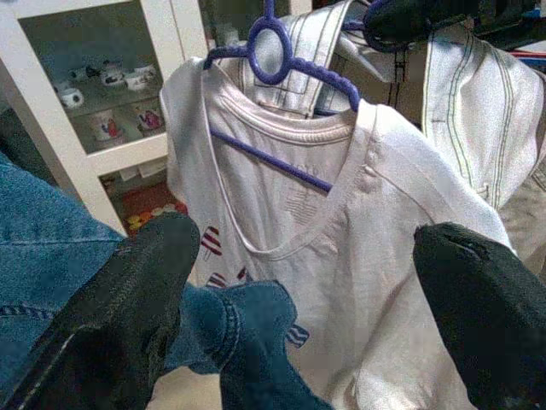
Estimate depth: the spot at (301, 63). 24 cm.
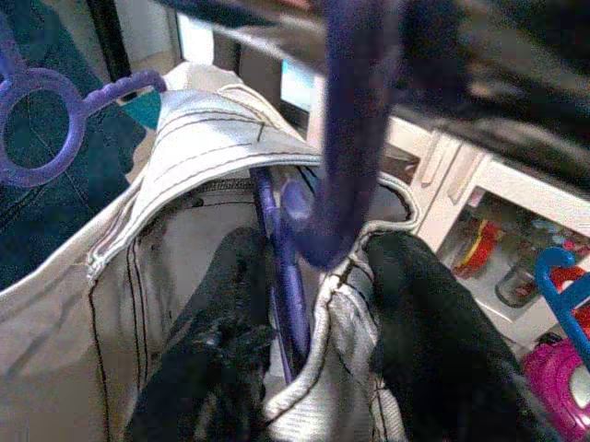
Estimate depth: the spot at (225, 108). 14 cm.
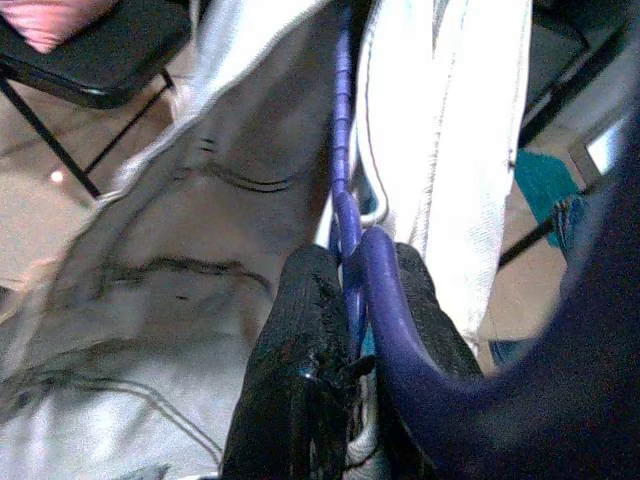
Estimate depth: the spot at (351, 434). 6 cm.
